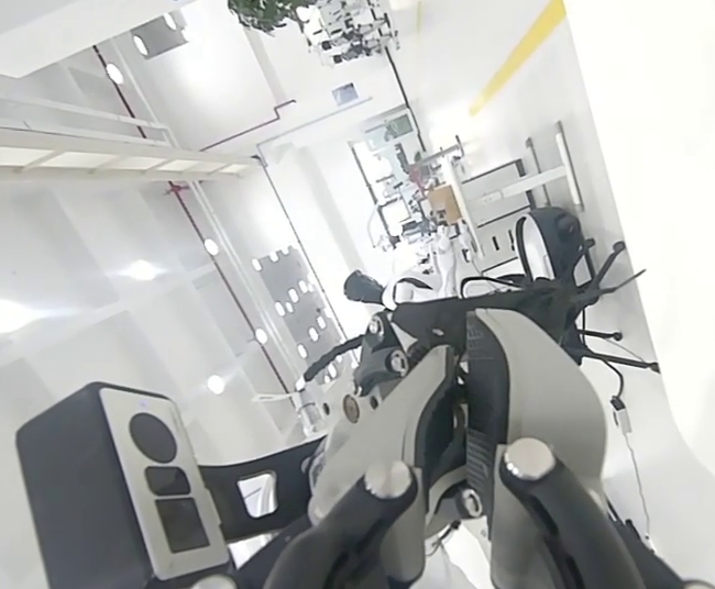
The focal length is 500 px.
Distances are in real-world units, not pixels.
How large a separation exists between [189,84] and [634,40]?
766.4 centimetres

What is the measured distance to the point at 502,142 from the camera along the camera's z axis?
4043mm

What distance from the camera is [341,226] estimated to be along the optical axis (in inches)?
287.76

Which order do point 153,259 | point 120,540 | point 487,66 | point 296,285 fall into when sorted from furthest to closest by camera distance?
point 296,285
point 153,259
point 487,66
point 120,540

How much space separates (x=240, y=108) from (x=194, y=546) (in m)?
7.681

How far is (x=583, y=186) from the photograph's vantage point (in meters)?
2.529

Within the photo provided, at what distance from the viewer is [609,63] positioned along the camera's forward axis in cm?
37.5

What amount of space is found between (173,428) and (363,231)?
7104mm

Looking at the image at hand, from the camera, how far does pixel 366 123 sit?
7114mm

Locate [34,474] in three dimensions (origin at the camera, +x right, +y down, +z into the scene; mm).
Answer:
(-86, 51, 153)

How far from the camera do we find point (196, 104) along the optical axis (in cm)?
729.2

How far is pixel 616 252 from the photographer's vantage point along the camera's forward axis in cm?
225.1

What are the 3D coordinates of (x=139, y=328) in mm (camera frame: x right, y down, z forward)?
(-2335, 426, 6093)

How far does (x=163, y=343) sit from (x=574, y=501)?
6593mm

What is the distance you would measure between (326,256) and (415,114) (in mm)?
2312

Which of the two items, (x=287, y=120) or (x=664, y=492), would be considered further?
(x=287, y=120)

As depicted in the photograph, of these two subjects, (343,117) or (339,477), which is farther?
(343,117)

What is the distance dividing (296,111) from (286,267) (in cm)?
211.7

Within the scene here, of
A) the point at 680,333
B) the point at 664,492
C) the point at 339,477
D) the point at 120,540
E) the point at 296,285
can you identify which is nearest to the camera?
the point at 339,477

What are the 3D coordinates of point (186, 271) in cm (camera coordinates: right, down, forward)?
(-215.3, -24.5, 718.9)

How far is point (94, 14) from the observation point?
499.8 cm

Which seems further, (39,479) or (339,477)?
(39,479)

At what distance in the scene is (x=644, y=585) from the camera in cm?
6.0
